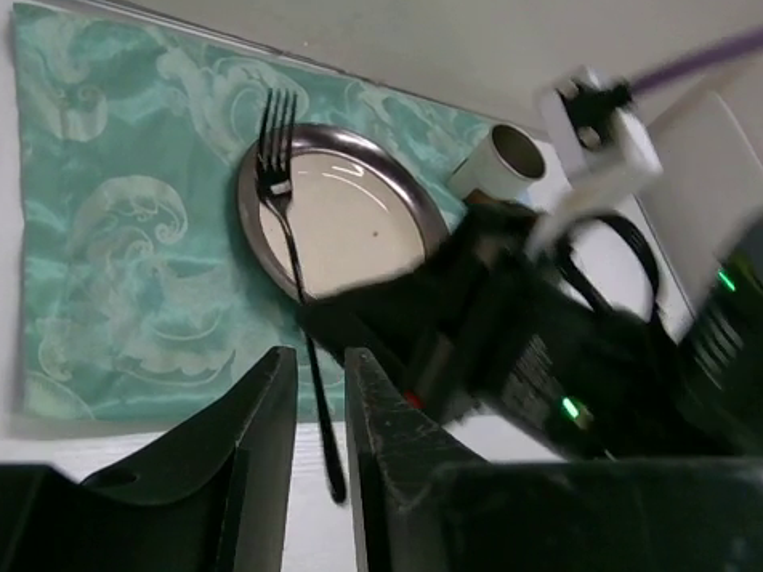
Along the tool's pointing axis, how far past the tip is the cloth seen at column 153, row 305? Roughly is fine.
0.20 m
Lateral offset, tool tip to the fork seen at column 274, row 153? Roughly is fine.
0.05 m left
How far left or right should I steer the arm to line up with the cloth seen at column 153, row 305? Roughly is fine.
0.13 m left
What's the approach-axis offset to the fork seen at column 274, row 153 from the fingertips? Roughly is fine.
0.37 m
